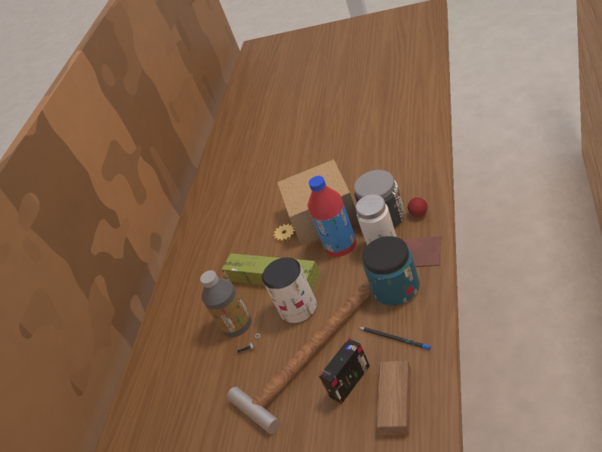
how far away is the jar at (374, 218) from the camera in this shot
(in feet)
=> 4.1
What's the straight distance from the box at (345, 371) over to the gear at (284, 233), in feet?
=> 1.4
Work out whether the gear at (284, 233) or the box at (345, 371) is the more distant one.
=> gear
